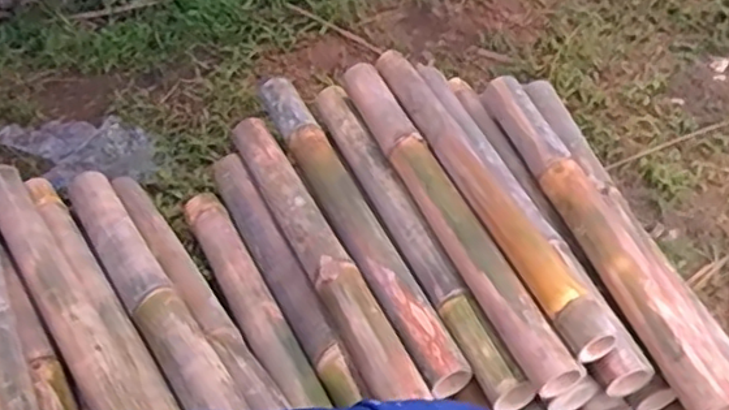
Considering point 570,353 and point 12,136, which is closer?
point 570,353

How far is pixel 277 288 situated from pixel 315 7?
810mm

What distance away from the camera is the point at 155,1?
1687 mm

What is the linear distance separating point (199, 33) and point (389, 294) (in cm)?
88.0

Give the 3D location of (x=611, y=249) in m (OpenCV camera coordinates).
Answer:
(0.301, 0.054, 0.916)

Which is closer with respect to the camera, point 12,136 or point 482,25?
point 12,136

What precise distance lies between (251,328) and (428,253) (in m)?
0.258

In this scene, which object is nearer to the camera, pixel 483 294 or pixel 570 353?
pixel 570 353

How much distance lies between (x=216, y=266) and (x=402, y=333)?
319 mm

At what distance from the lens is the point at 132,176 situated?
4.210ft

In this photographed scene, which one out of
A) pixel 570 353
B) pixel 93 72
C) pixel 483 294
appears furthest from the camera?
pixel 93 72

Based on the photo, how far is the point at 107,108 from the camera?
1.418 metres

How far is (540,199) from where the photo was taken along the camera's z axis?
1.036 meters

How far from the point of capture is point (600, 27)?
5.084 ft

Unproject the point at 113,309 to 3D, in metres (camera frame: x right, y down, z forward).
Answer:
(-0.326, 0.135, 0.962)

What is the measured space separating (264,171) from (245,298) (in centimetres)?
21.0

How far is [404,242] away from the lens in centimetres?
101.9

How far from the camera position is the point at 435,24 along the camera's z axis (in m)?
1.580

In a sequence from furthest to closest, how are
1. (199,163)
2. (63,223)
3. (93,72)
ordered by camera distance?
(93,72) > (199,163) > (63,223)

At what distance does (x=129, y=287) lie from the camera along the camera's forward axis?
0.976 meters

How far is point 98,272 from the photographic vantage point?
1.020 m

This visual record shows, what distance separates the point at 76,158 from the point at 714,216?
3.512 ft

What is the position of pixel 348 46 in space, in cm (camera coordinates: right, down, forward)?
(-3.4, -32.7, 152.9)
